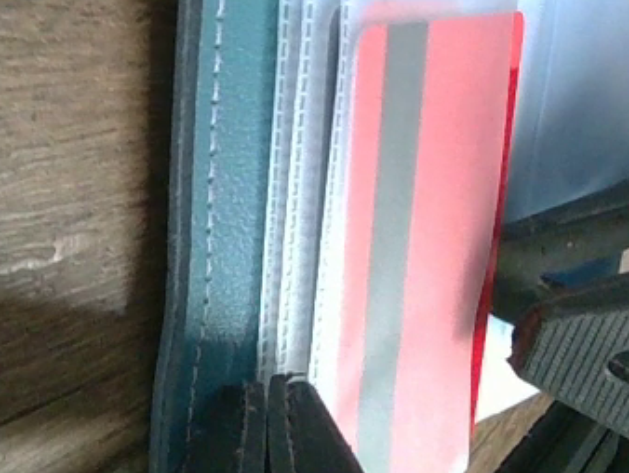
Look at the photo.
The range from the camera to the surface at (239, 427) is 8.0 centimeters.
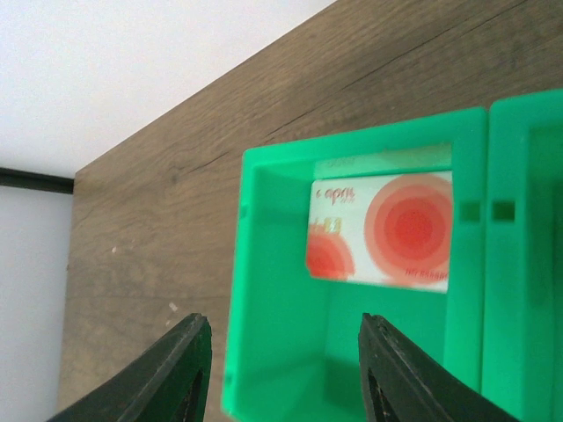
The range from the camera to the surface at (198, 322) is 8.4 centimeters.
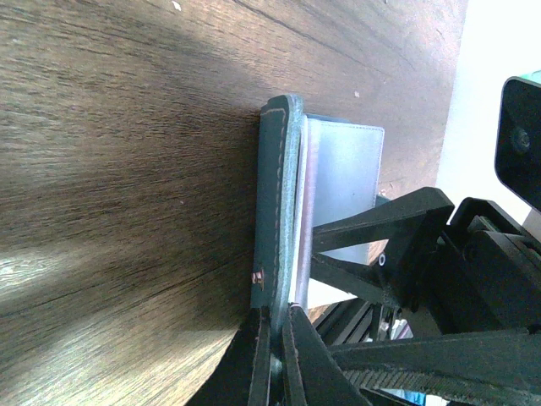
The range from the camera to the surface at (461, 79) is 62.1 centimeters.
